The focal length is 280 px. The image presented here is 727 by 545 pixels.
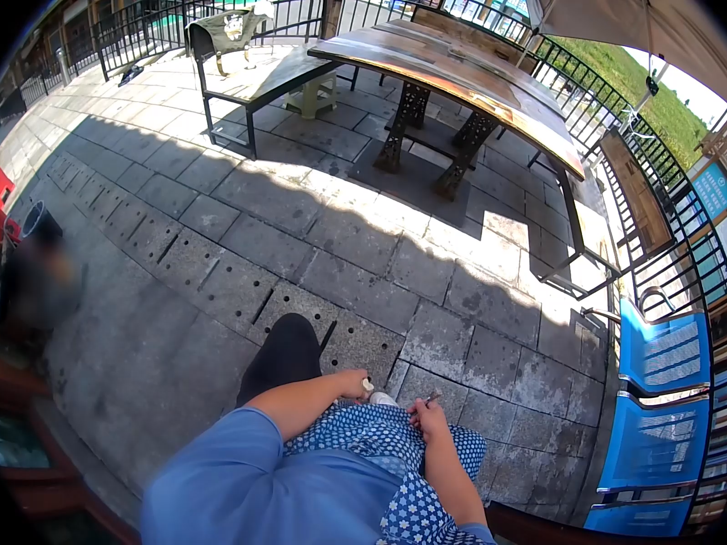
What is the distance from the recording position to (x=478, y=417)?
111.8cm

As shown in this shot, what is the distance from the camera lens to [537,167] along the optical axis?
2394 mm

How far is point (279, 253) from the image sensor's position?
127.3 cm

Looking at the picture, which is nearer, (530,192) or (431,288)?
(431,288)

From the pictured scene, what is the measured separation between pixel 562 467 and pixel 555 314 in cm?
105.7

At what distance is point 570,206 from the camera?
1.390 m

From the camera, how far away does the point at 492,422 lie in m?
1.124

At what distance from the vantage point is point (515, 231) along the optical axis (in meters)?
1.748

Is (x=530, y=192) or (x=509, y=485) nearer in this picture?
(x=509, y=485)

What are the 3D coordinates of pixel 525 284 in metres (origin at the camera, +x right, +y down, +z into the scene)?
(1.015, 0.074, 1.550)

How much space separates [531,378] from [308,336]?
51.33 inches

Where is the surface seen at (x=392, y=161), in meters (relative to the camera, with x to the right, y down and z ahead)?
(0.165, -0.659, 1.563)

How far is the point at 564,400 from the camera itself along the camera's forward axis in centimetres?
129.5

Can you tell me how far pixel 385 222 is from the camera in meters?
1.474

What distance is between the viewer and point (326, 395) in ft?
1.673

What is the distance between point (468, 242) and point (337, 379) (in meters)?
1.270

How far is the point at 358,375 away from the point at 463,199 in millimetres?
1461

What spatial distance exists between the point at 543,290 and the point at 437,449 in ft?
5.068

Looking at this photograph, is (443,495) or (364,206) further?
(364,206)

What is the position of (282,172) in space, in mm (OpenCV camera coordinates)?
(-472, -582, 1508)

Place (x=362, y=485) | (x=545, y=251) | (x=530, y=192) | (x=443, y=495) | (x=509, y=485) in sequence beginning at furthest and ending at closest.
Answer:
(x=530, y=192) > (x=545, y=251) > (x=509, y=485) > (x=443, y=495) > (x=362, y=485)

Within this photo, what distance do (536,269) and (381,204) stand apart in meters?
1.141

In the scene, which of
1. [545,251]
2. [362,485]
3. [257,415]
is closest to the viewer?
[362,485]
